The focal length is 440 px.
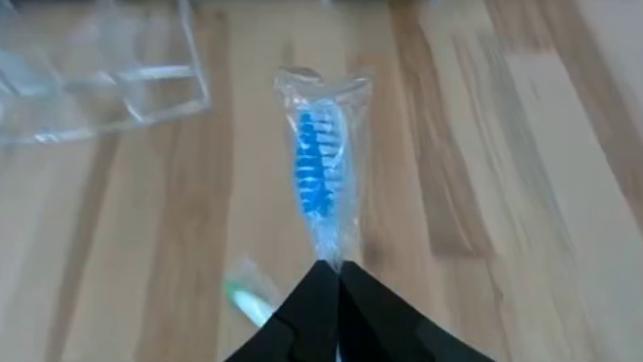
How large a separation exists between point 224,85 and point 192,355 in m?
0.215

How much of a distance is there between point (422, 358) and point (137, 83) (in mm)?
362

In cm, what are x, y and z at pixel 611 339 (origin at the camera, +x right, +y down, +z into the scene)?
(15.9, 8.7, 24.8)

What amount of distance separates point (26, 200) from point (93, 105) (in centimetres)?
9.4

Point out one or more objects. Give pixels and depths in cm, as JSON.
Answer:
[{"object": "blue toothbrush", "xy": [320, 176], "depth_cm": 10.9}]

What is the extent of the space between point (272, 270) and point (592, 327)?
7.26 inches

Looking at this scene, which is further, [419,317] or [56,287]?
[56,287]

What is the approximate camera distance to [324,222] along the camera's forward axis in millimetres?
108

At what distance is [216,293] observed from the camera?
0.856 feet

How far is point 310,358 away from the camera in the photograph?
6.0cm

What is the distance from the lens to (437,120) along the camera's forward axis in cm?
33.9

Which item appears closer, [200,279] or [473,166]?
[200,279]

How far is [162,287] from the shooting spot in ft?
0.863

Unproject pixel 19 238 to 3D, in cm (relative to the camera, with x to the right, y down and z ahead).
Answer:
(-20.3, 3.9, 28.1)

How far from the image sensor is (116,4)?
1.394 ft

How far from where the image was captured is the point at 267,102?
350 mm

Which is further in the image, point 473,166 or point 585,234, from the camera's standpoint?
point 473,166

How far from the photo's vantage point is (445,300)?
0.854ft
